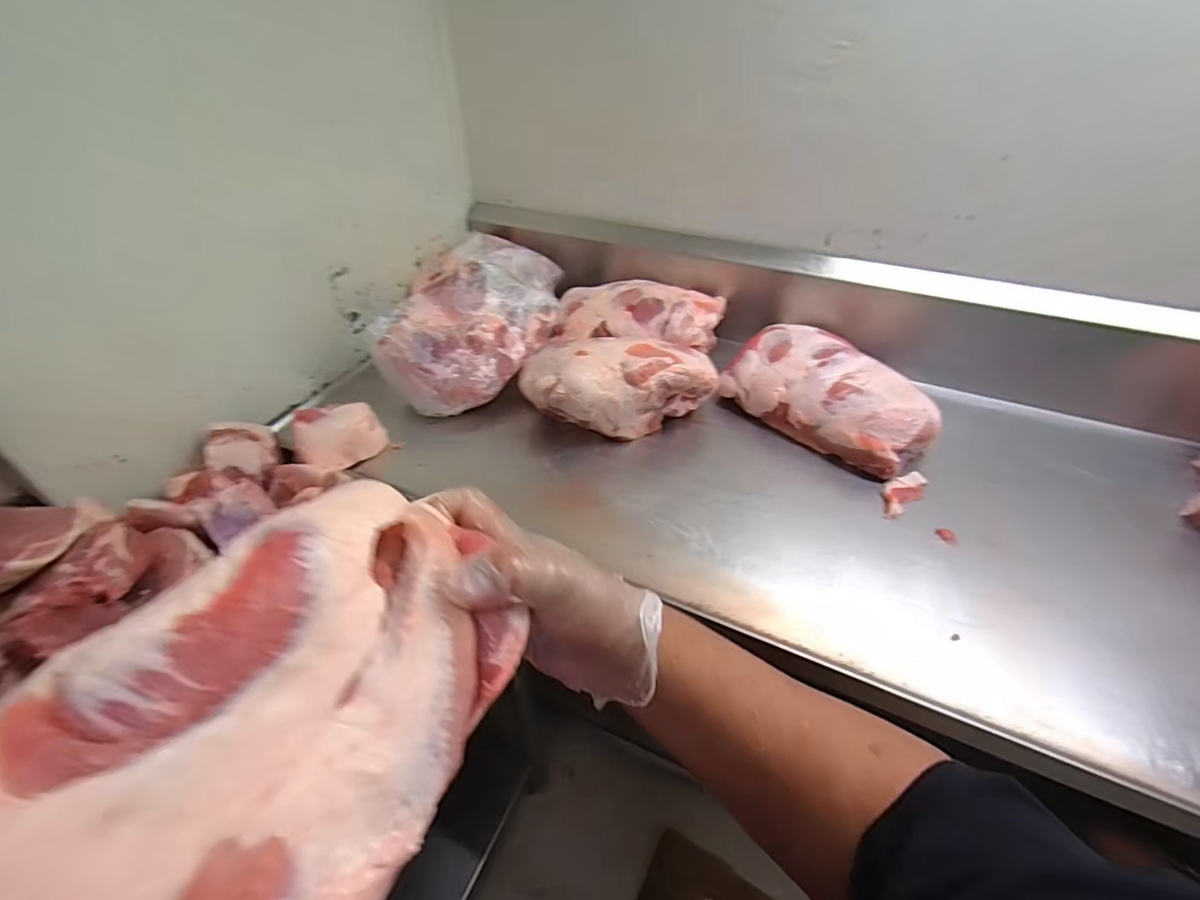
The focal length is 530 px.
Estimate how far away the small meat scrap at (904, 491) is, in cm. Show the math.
Edges: (884, 513), (927, 479)
Real span ≈ 8.4 cm
Span in the image = √((927 - 884)² + (513 - 479)²) = 55 px
Distance from the camera = focal length × real span / span in the image = 530 × 8.4 / 55 = 80.9 cm
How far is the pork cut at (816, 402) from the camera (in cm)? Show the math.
Edges: (742, 346), (924, 451)
Real span ≈ 36.1 cm
Span in the image = √((924 - 742)² + (451 - 346)²) = 210 px
Distance from the camera = focal length × real span / span in the image = 530 × 36.1 / 210 = 91.1 cm
